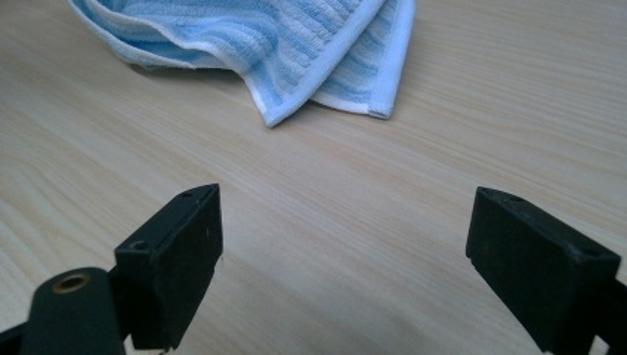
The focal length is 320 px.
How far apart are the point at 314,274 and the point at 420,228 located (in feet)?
0.18

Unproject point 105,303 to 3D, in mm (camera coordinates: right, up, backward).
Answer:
(-35, -21, -54)

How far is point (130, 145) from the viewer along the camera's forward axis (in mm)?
180

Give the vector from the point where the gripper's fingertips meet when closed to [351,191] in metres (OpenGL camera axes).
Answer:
(0.010, -0.001, -0.050)

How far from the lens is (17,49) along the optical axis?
24.0cm

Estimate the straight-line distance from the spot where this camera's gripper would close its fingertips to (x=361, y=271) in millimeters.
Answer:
43

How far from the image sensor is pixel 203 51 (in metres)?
0.20

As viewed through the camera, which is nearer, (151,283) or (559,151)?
(151,283)

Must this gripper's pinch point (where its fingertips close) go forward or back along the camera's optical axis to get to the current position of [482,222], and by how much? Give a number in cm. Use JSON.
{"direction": "back", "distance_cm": 2.1}

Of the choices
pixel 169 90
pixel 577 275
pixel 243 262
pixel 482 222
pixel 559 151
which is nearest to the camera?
pixel 577 275

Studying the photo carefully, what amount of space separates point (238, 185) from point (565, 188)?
16.9 centimetres

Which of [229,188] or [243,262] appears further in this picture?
[229,188]

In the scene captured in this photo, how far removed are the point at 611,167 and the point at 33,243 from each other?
29.3 cm

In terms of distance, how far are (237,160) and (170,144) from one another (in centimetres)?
4.1

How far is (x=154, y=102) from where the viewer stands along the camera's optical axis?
0.669ft

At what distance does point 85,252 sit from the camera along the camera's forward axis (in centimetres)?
13.9

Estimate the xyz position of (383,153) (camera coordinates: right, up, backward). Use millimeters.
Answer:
(40, 13, -180)

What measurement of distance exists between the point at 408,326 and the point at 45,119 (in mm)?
230

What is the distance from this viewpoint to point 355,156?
0.18 meters

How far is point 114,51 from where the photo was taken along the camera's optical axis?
0.22 meters

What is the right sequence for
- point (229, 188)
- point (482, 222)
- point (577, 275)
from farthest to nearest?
point (229, 188) > point (482, 222) > point (577, 275)

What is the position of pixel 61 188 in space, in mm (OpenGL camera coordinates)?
(-127, -6, -160)

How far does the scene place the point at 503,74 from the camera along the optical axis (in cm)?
23.2

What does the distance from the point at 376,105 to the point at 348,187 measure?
60 millimetres

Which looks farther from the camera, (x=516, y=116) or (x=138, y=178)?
(x=516, y=116)

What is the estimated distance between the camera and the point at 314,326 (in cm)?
12.2

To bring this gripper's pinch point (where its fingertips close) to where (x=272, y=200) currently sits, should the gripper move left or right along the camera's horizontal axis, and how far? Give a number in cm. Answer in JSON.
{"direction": "left", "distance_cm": 2.9}
